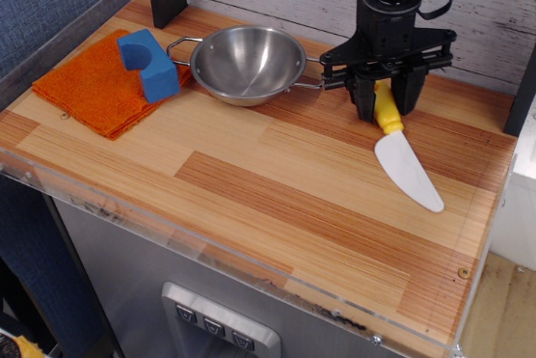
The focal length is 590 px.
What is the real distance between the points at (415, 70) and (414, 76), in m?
0.005
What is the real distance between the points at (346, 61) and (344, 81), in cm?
2.2
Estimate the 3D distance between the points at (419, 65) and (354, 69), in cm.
4.9
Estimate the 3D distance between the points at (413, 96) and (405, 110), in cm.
1.5
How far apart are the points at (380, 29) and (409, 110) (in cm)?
9.1
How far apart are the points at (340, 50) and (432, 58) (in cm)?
7.3
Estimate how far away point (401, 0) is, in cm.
38.6
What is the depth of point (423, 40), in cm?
43.5
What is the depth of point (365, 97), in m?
0.447
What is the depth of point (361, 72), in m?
0.437
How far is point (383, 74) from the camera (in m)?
0.447
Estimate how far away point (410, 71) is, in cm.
44.0
